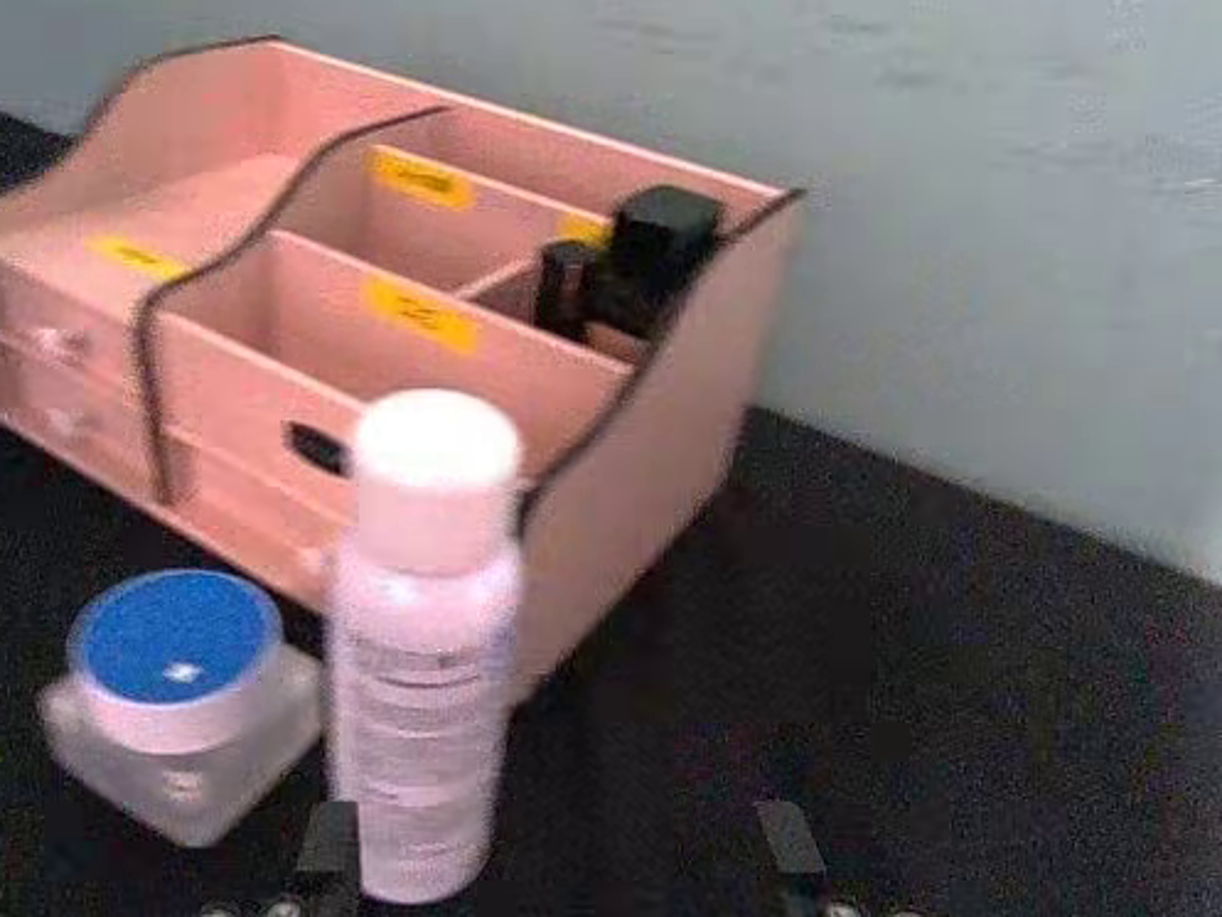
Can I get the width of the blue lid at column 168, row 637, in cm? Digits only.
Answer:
5.5
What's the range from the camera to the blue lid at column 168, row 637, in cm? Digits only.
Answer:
26.7
